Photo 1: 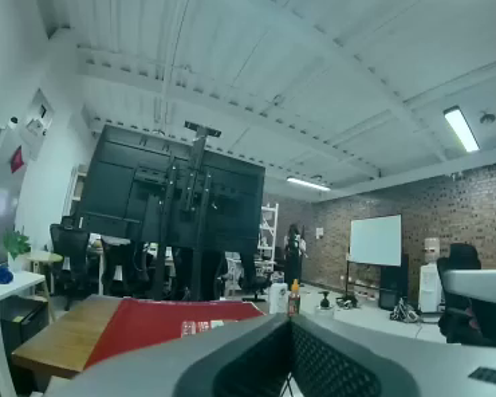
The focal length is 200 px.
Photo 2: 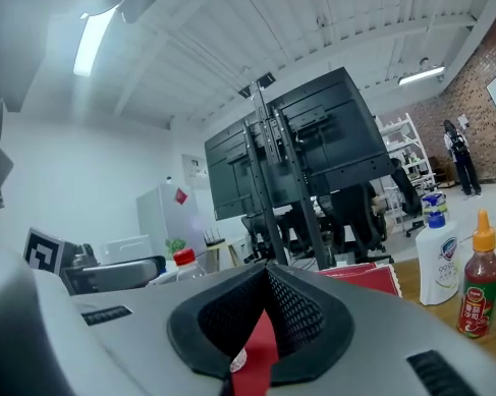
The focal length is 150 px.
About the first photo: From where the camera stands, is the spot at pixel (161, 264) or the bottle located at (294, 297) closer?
bottle located at (294, 297)

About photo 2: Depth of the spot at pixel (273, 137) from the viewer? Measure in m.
0.82

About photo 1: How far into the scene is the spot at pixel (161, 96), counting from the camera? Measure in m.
2.59

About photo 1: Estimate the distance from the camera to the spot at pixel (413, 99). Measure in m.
2.01

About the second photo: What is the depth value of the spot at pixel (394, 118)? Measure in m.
2.69

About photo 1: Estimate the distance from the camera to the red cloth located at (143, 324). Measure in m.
0.66

